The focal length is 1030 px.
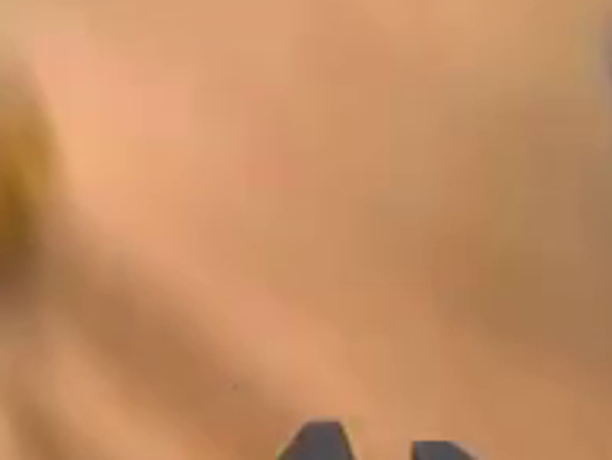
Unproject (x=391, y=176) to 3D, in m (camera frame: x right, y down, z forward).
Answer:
(0.030, -0.018, 0.364)

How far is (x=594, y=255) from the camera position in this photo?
1.066 ft

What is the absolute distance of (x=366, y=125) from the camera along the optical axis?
37.5cm

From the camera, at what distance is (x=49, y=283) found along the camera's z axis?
414 mm

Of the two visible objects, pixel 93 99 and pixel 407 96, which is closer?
pixel 407 96

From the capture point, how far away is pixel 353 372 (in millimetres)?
347

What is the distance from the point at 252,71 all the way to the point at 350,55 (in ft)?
0.133

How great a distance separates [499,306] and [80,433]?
16.6 centimetres

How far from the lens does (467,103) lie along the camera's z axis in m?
0.361

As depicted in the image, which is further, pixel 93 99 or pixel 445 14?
pixel 93 99

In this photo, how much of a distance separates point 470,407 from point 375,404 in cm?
3.3

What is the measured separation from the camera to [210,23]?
419 mm

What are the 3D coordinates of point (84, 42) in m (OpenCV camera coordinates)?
(-0.094, -0.079, 0.445)

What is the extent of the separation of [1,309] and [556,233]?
226 millimetres

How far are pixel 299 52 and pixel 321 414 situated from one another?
5.46 inches

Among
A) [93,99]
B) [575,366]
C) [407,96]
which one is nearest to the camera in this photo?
[575,366]

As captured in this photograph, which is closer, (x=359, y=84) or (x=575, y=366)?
(x=575, y=366)

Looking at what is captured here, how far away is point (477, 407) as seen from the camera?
1.068 feet

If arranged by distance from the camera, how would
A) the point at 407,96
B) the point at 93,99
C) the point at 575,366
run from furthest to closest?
the point at 93,99
the point at 407,96
the point at 575,366

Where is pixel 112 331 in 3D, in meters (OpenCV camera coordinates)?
(-0.074, 0.039, 0.394)

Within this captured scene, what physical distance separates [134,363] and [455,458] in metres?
0.299

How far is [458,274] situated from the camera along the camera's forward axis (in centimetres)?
34.2

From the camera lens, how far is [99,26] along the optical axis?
0.445 meters
